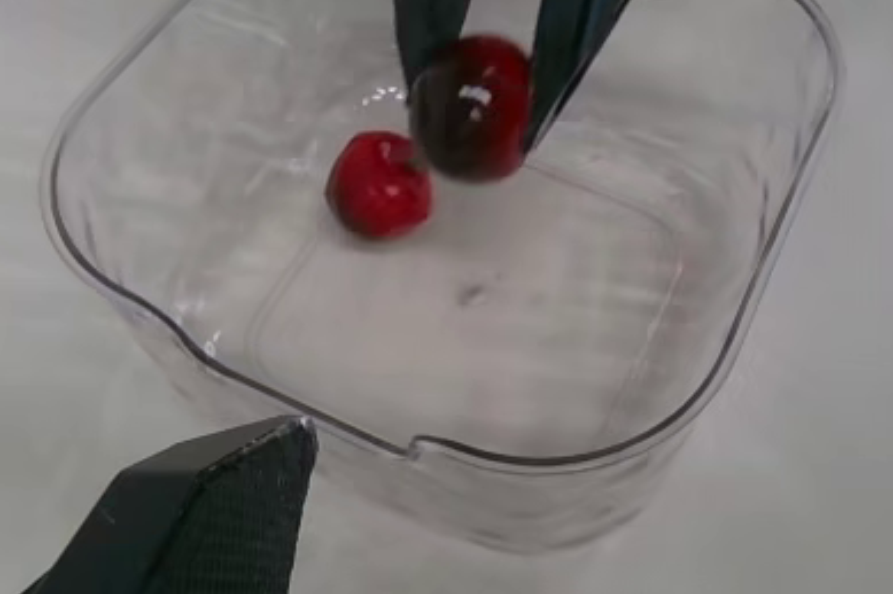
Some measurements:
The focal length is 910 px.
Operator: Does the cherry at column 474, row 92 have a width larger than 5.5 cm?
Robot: No.
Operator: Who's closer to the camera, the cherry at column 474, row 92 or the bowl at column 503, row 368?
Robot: The cherry.
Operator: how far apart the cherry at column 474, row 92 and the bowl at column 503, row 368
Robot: 8.8 cm.
